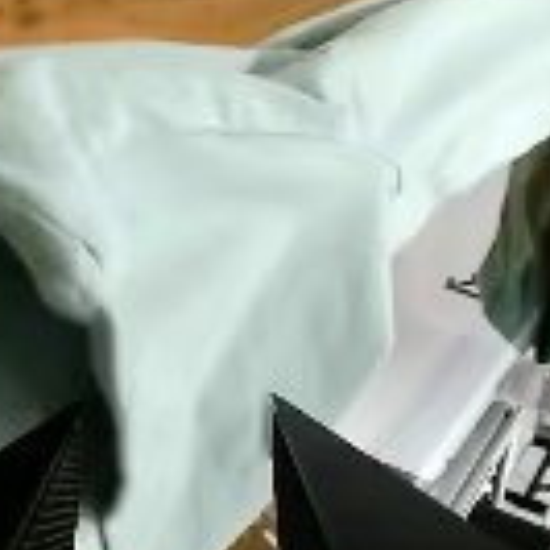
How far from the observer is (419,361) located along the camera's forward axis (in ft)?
2.30

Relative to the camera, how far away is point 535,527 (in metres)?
0.84

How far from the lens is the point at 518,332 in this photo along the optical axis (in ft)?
3.04

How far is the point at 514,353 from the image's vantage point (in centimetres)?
93.5

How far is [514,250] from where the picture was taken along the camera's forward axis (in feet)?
2.71

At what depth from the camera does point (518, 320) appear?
914 millimetres

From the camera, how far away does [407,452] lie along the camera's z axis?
73.3 cm

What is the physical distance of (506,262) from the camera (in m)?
0.81

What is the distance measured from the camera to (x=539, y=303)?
97.3cm
